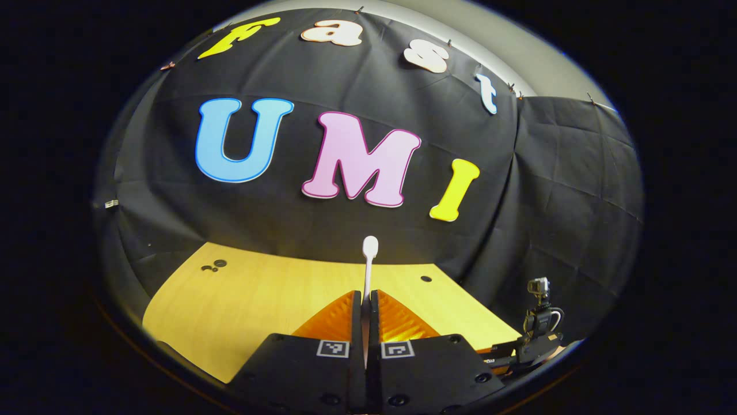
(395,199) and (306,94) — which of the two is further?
(395,199)

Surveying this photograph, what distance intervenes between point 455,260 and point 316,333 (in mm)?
982

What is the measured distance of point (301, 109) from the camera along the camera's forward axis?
0.457 metres

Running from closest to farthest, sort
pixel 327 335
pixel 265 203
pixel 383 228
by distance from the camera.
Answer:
pixel 327 335
pixel 265 203
pixel 383 228

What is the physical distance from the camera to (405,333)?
8.0cm

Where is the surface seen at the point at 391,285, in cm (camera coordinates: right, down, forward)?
(8.8, 31.1, 63.6)

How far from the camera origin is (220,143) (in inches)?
15.58

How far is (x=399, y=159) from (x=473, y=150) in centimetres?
37.2

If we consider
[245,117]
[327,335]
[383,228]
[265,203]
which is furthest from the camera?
[383,228]

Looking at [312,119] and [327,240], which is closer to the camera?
[312,119]

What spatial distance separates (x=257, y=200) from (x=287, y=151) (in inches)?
8.18

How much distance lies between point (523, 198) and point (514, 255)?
1.154 ft

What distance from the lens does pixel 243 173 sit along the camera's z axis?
1.551 ft

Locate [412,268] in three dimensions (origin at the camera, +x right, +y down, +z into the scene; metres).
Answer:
(0.205, 0.294, 0.798)

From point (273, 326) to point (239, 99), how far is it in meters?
0.744

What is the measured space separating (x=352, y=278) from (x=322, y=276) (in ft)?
0.368

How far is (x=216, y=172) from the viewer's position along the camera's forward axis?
43.2 centimetres

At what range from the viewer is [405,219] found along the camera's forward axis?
2.343ft

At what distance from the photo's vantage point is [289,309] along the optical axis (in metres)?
0.413

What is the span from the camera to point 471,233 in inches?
33.53

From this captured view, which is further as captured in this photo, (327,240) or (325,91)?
(327,240)

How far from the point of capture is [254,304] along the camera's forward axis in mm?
379

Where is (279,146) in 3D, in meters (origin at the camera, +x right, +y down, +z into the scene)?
(-0.271, -0.229, 0.486)
